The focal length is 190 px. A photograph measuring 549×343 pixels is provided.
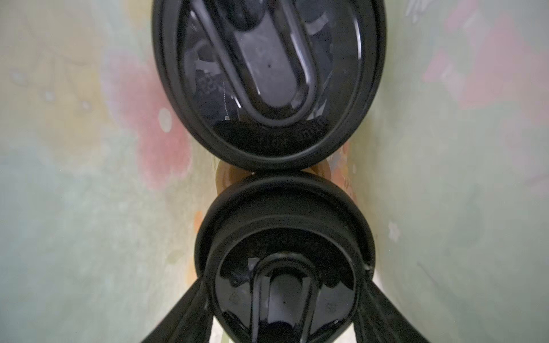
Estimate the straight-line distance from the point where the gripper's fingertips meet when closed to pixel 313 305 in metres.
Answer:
0.02

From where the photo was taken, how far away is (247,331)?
0.08m

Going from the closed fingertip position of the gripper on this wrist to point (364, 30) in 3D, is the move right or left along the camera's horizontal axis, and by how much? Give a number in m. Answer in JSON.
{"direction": "right", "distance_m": 0.028}

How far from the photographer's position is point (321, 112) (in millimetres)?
74

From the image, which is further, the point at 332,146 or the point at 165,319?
the point at 332,146

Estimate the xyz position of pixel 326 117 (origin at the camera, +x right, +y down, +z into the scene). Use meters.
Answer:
(0.017, -0.019, 0.076)

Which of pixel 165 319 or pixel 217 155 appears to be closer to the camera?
pixel 165 319

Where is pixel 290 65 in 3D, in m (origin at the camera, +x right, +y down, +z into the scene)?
(0.003, -0.032, 0.064)

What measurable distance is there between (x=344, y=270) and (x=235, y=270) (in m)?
0.04

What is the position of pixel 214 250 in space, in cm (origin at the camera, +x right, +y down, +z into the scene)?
(-2.5, 2.8, 7.0)

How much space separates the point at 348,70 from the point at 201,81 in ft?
0.17

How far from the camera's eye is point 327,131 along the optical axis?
3.08 inches

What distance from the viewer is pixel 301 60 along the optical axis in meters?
0.06

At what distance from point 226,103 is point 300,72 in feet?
0.10

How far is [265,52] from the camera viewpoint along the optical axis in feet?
0.20

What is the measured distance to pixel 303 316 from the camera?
0.250ft

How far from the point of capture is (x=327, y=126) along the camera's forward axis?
3.04 inches

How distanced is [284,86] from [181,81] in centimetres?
3.7

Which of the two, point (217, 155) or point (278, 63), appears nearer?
point (278, 63)

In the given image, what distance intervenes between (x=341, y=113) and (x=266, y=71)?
0.03 meters

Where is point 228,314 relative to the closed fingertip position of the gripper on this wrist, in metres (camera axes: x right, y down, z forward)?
(-0.021, 0.003, -0.018)

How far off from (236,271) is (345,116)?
0.07 meters

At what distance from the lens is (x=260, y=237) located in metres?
0.07

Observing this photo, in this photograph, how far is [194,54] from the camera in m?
0.07
